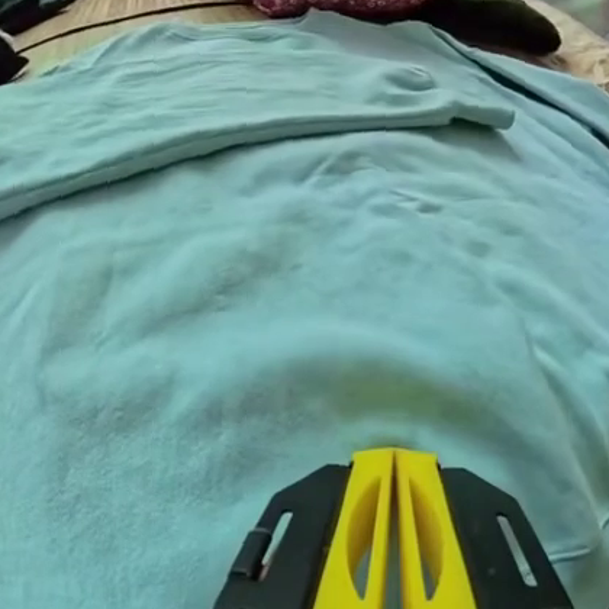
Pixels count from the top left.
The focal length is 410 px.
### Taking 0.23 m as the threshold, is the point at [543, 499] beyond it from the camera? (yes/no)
No

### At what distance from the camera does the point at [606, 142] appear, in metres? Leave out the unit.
0.449

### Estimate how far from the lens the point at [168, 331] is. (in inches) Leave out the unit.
8.7

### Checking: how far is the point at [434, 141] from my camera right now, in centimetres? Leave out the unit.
37.8

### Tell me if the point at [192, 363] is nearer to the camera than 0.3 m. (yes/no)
Yes

